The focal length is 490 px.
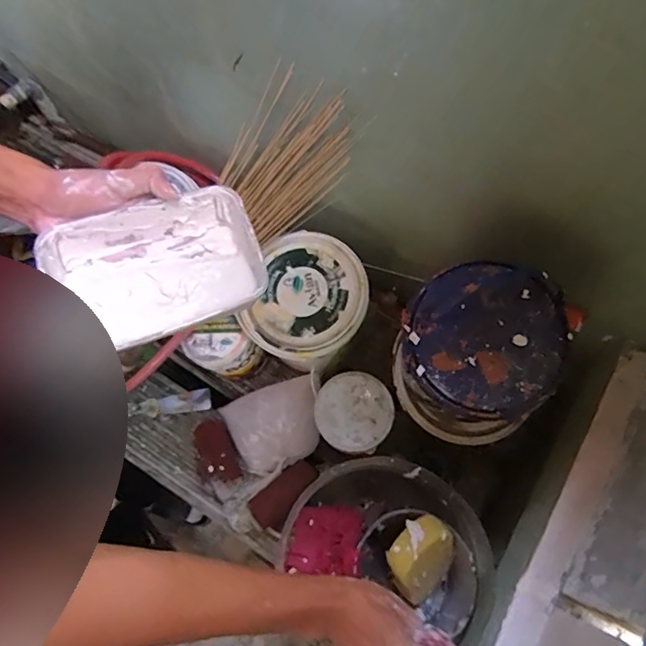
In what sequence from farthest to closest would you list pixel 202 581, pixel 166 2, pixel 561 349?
pixel 166 2 > pixel 561 349 > pixel 202 581

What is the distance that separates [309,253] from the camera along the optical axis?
701mm

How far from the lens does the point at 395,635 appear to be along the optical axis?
0.415m

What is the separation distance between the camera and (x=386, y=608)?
435mm

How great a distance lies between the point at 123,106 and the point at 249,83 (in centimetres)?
37.8

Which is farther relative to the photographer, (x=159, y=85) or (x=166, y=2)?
(x=159, y=85)

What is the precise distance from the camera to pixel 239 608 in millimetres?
408

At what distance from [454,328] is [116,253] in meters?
0.321

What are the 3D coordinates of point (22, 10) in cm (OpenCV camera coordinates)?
(-46.2, -47.9, 75.7)

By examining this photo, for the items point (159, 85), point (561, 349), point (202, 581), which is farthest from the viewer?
point (159, 85)

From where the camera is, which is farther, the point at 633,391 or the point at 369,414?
the point at 369,414

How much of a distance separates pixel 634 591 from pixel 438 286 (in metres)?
0.299

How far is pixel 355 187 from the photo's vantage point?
0.702 meters

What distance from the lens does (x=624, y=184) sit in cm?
49.6

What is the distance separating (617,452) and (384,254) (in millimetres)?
395

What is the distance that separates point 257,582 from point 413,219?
0.496 metres

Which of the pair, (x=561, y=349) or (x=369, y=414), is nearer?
(x=561, y=349)

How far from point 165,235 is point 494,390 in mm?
336

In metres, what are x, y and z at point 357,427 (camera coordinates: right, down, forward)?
(0.047, 0.140, 0.662)

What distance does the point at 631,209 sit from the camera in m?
0.512

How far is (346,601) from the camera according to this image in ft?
1.420

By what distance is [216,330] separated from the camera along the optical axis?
721mm

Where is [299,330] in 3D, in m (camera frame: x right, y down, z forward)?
(-0.032, 0.010, 0.675)
